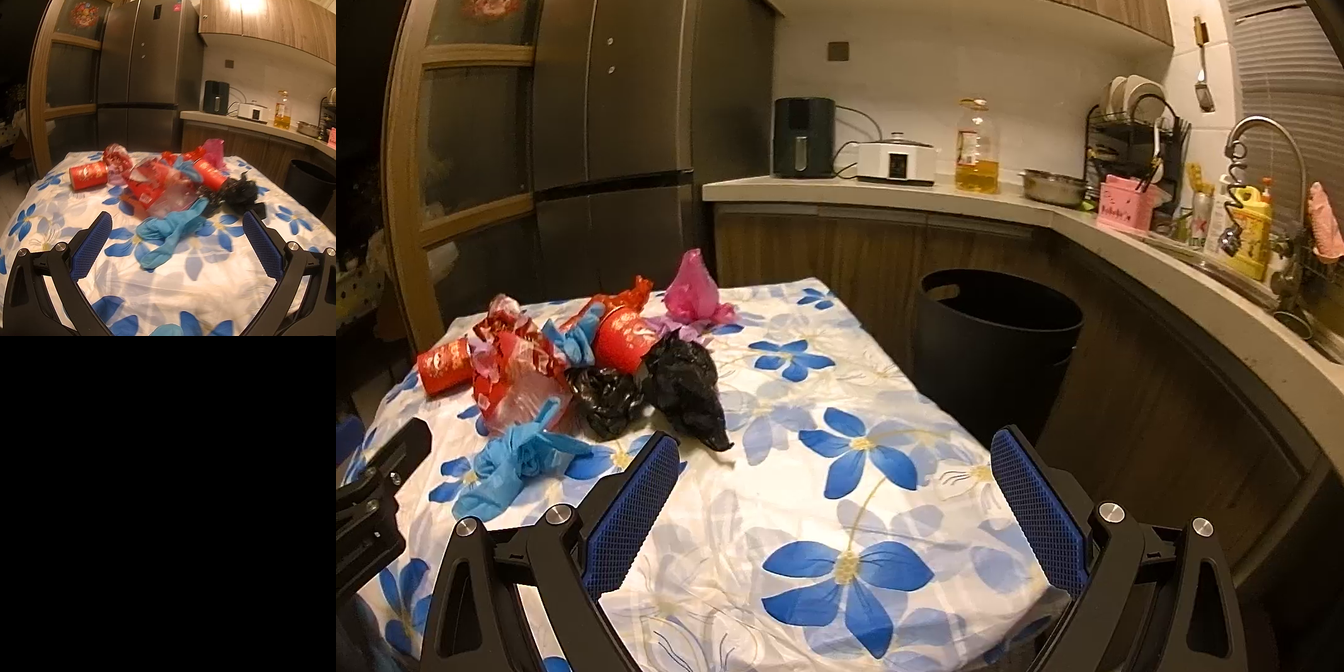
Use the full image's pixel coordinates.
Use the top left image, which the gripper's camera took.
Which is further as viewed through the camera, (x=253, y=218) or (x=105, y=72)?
(x=105, y=72)

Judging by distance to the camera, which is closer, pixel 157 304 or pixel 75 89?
pixel 157 304

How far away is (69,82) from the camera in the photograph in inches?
37.97

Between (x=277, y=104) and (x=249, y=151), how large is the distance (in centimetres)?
58.7

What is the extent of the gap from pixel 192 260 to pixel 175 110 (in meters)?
0.930

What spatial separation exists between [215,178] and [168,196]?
12.0cm

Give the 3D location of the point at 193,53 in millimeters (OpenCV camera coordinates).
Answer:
(197, -934, 1041)

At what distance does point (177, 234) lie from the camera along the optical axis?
8.47 inches

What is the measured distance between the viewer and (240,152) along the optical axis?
100.0 centimetres

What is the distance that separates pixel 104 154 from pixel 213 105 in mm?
1058

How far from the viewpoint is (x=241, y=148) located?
989mm

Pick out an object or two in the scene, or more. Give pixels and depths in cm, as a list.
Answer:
- flower-print worktop (48, 222): 21.4 cm

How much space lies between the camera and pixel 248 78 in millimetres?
1226

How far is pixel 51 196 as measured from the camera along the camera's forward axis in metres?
0.288

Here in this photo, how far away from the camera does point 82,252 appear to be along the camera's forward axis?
0.220ft

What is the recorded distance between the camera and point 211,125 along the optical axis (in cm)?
102.4

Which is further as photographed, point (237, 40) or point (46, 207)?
point (237, 40)

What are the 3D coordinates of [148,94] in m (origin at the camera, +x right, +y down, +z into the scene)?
(-0.134, -0.491, 0.982)
